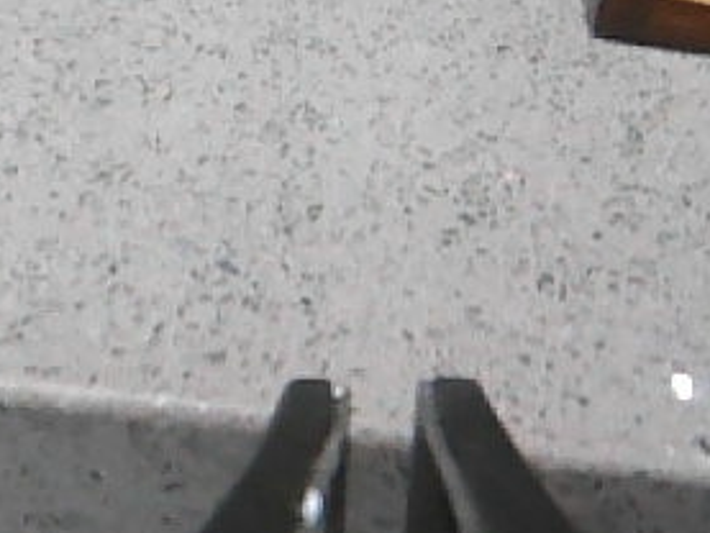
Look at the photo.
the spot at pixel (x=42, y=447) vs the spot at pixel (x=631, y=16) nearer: spot at pixel (x=42, y=447)
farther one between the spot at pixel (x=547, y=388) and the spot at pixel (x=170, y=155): spot at pixel (x=170, y=155)
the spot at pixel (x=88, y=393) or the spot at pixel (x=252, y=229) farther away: spot at pixel (x=252, y=229)
